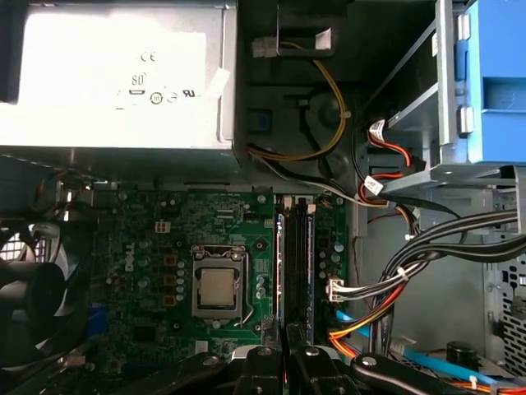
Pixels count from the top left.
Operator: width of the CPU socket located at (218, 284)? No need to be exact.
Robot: roughly 5cm
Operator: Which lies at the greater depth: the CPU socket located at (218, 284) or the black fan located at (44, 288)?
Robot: The CPU socket is deeper.
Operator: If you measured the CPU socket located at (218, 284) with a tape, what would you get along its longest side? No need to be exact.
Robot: It's about 7cm long.
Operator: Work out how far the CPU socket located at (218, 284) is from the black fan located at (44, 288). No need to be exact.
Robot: Close to 14cm.
